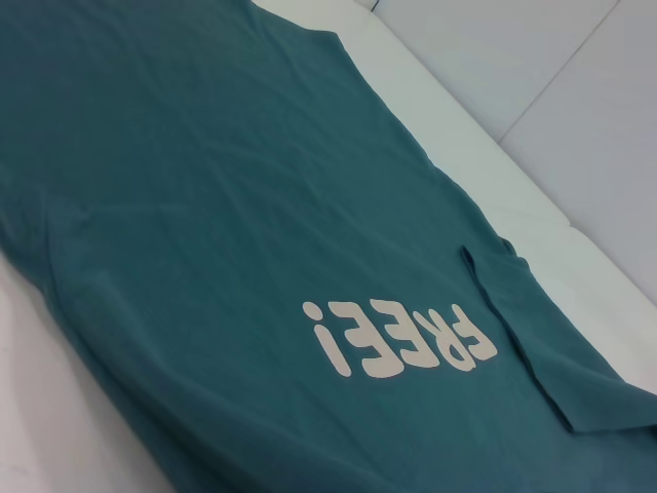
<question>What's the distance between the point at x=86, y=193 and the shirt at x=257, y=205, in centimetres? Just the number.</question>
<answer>11.7</answer>
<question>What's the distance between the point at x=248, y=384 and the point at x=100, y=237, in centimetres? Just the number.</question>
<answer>9.7</answer>
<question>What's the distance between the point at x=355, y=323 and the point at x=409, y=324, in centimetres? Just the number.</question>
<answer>5.1</answer>
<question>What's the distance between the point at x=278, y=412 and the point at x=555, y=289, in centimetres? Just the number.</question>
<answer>44.8</answer>
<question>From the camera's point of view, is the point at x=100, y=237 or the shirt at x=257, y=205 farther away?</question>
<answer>shirt at x=257, y=205</answer>
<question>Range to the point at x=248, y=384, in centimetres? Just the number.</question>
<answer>27.7</answer>
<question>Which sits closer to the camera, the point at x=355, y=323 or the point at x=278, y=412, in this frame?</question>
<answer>point at x=278, y=412</answer>
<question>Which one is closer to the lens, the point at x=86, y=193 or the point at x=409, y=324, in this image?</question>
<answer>point at x=86, y=193</answer>
